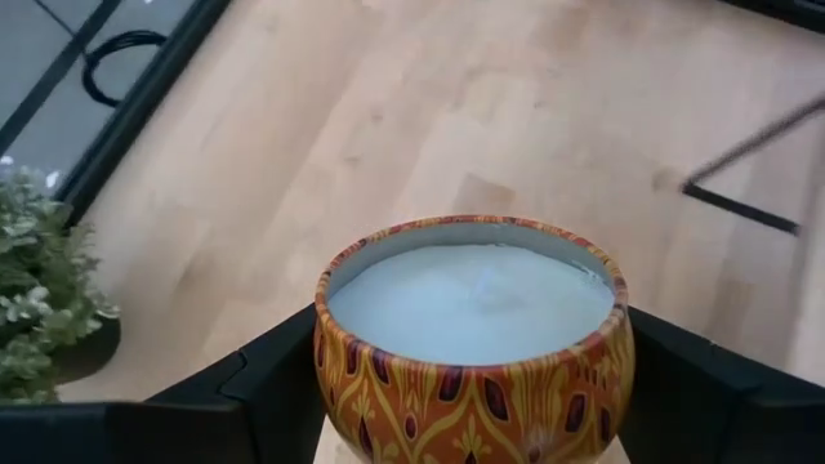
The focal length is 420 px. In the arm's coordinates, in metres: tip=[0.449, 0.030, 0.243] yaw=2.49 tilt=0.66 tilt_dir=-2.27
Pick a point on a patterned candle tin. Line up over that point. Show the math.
Patterned candle tin: pixel (473, 338)
Spot straight below the gripper: (454, 308)
Error right in the picture ≈ -0.001 m
Error up in the picture ≈ -0.009 m
Picture right, in the arm's axes = (cos(yaw), sin(yaw)) = (cos(2.49), sin(2.49)) = (-0.795, 0.606)
Picture up, in the arm's axes = (-sin(yaw), cos(yaw)) = (-0.606, -0.795)
Move = error right * picture right + error up * picture up = -0.001 * (-0.795, 0.606) + (-0.009) * (-0.606, -0.795) = (0.006, 0.007) m
New position = tip + move = (0.449, 0.030) + (0.006, 0.007) = (0.455, 0.037) m
Distance to move = sqrt(0.006^2 + 0.007^2) = 0.009 m
Already lined up (within 0.02 m)? 0.009 < 0.02, so yes
